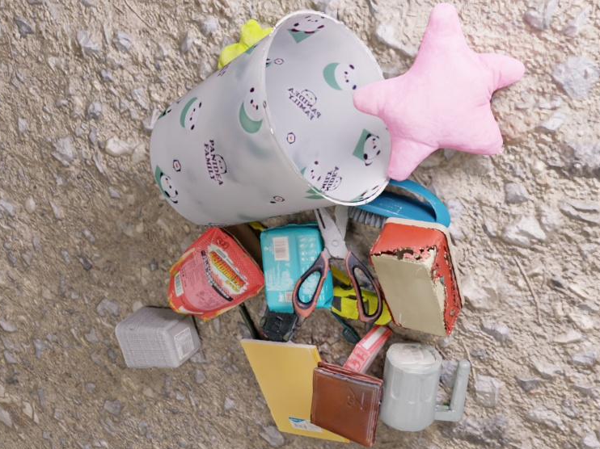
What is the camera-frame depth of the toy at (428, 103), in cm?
85.8
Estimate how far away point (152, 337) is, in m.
1.269
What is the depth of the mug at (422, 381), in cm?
106.2
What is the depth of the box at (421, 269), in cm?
94.7
